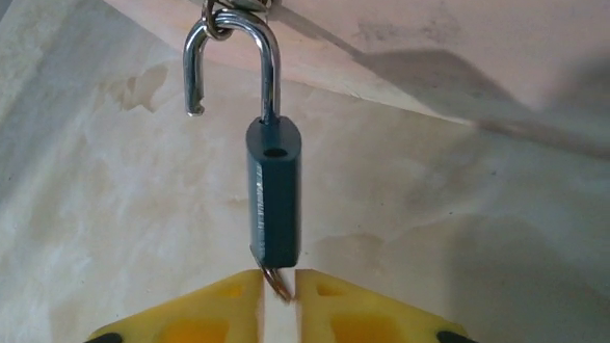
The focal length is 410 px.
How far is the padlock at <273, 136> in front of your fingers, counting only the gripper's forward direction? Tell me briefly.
Approx. 0.7 cm.
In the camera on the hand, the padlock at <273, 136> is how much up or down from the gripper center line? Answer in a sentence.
That's 3.6 cm up, gripper frame.
